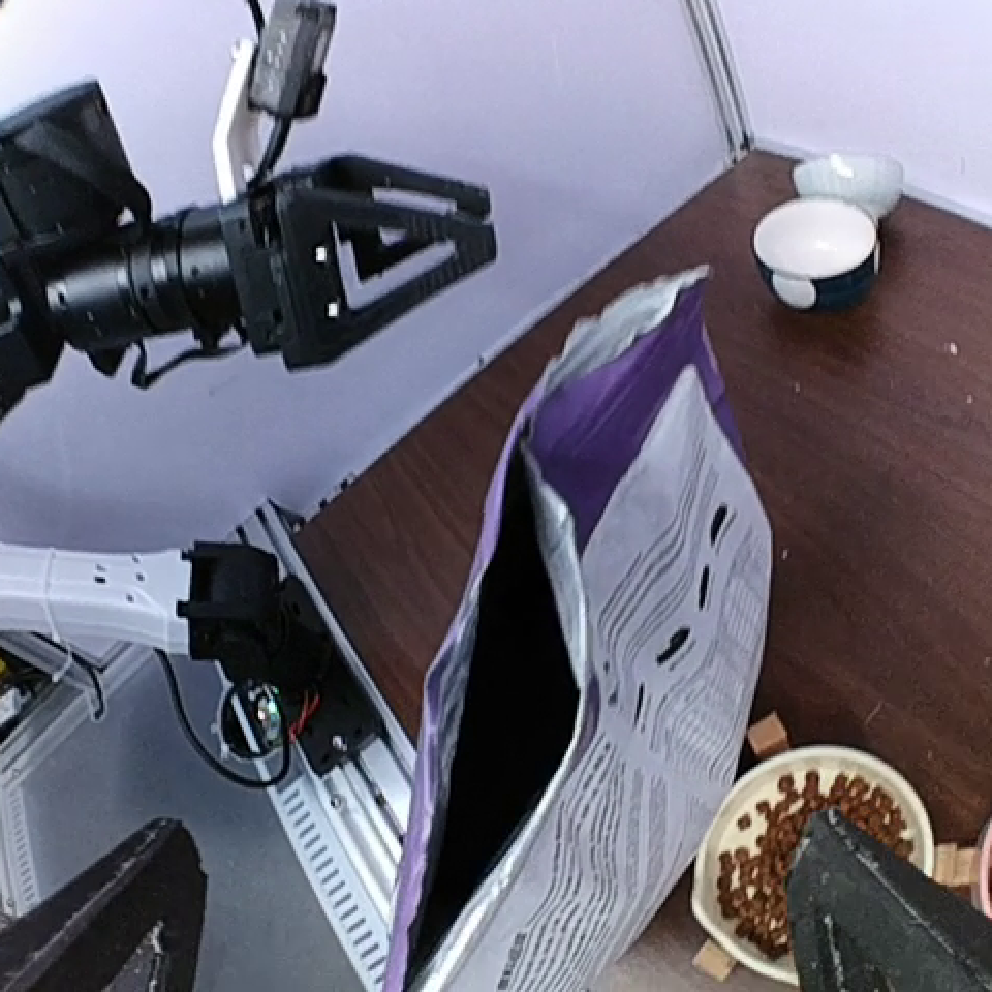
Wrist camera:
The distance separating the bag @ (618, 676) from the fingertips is 0.15 metres.
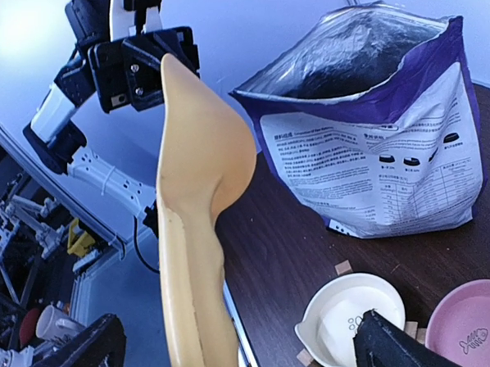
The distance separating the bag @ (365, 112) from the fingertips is 0.18 metres.
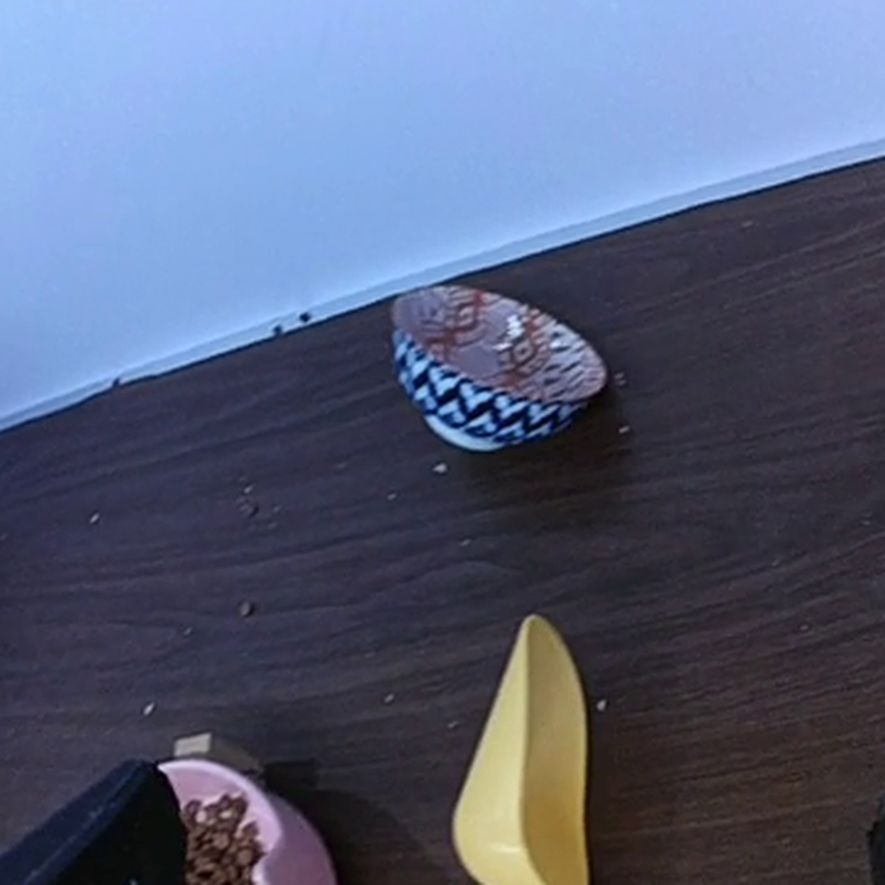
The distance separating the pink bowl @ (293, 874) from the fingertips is 0.26 metres.
